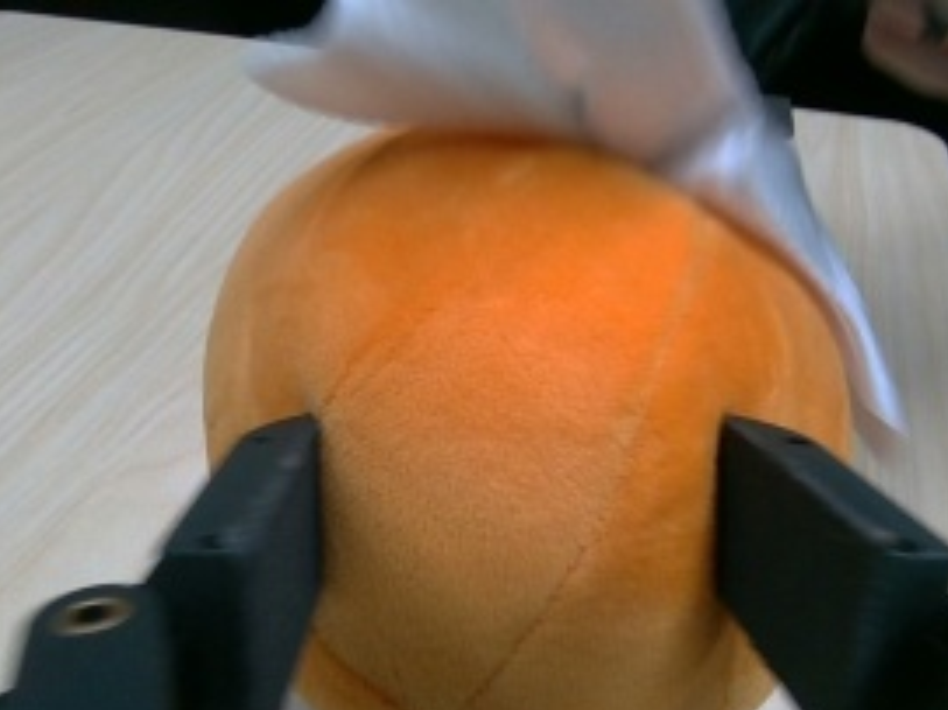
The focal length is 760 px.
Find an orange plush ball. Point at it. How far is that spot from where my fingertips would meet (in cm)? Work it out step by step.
Where the fingertips would meet: at (520, 463), depth ~ 11.2 cm
Orange plush ball: at (519, 323), depth ~ 8.8 cm
Forward = object depth - fingertip depth = 8.8 - 11.2 = -2.4 cm
Right of the fingertips ~ -0.2 cm
Down from the fingertips ~ -1.8 cm
Straight-line distance = sqrt(forward**2 + right**2 + down**2) = sqrt((-2.4)**2 + (-0.2)**2 + (-1.8)**2) = 3.0 cm
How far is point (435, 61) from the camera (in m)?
0.112
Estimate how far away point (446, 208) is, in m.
0.105
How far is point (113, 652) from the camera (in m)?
0.059
